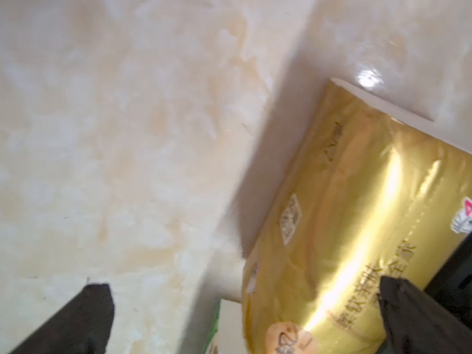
Query: Would lining up on the gold tissue pack mean heading right? Yes or no?
Result: yes
Query: How much farther forward along the approach axis is the gold tissue pack than the fingertips? No need to be exact.
Result: approx. 5 centimeters
